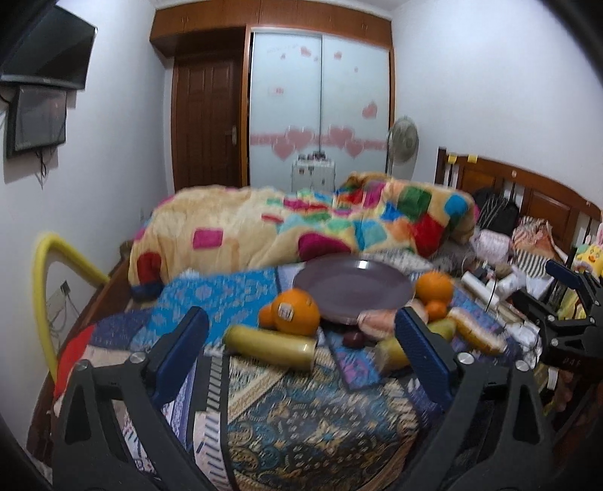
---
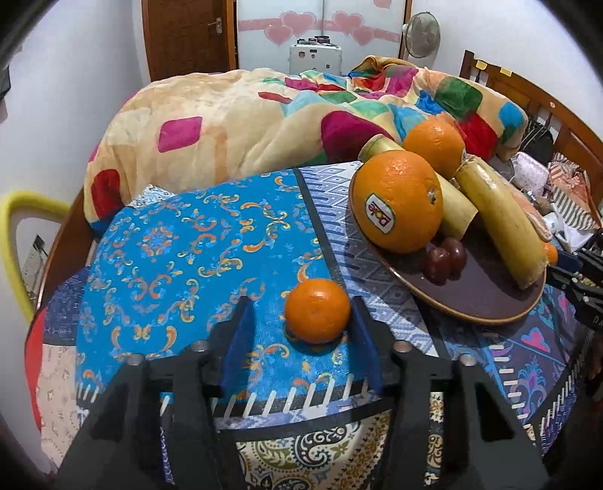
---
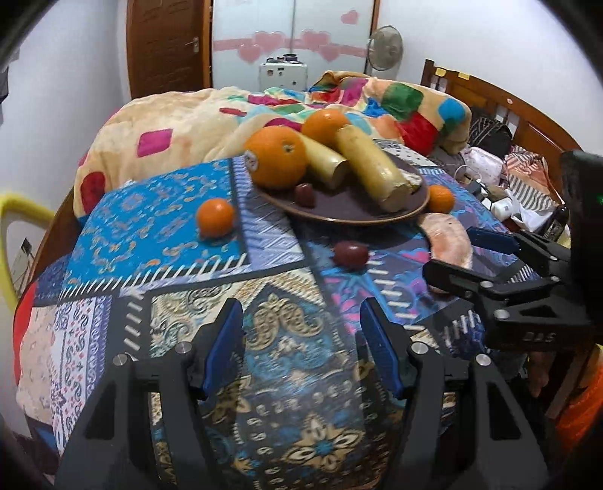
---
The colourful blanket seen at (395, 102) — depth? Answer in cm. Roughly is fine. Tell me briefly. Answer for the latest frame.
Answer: 63 cm or so.
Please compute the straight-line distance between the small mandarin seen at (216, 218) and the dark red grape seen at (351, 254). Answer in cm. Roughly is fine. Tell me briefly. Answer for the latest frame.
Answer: That's roughly 11 cm.
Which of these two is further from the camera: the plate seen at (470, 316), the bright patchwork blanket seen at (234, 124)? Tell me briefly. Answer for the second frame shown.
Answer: The bright patchwork blanket is deeper.
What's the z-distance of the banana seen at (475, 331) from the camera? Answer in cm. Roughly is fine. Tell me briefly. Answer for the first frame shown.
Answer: Around 23 cm.
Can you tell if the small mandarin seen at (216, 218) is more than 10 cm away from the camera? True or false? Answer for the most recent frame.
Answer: true
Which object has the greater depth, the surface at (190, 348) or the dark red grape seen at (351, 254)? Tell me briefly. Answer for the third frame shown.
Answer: The farther one is the dark red grape seen at (351, 254).
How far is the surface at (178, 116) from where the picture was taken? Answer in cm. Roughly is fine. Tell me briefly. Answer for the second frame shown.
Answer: 38 cm, roughly.
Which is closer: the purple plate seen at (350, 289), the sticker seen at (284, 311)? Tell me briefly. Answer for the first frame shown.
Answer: the sticker
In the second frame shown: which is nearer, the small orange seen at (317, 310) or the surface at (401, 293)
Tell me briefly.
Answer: The closer one is the small orange seen at (317, 310).
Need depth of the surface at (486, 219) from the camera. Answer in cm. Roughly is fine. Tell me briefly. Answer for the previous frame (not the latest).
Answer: I'd estimate 13 cm.
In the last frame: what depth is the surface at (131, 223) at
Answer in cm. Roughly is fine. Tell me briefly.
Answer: It's roughly 20 cm from the lens.
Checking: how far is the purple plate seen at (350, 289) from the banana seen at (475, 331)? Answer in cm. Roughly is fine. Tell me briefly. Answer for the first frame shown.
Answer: That's roughly 21 cm.
